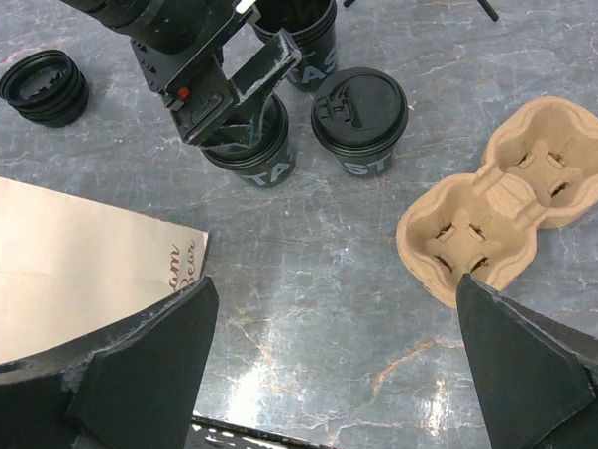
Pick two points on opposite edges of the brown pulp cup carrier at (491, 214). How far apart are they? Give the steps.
True span ≈ 21.6 cm
Opposite edges: (420, 281), (596, 118)
Apparent span = sqrt((596 - 420)^2 + (281 - 118)^2) = 240 px
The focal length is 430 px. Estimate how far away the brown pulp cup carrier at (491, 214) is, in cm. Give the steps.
Distance = focal length * true span / apparent span = 430 * 21.6 / 240 = 38.7 cm
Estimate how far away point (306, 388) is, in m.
0.423
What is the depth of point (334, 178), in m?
0.482
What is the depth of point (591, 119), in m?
0.381
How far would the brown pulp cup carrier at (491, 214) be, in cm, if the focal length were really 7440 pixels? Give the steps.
Distance = focal length * true span / apparent span = 7440 * 21.6 / 240 = 669.6 cm
